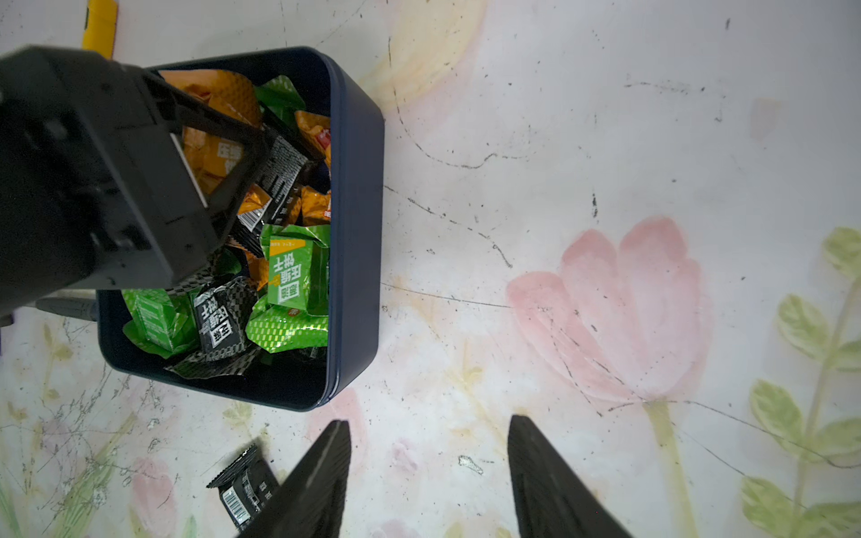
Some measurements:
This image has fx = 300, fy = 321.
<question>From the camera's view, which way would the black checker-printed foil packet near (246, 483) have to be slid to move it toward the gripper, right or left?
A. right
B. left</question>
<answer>A</answer>
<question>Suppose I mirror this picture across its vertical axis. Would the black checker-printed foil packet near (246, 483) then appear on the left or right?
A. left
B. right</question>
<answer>B</answer>
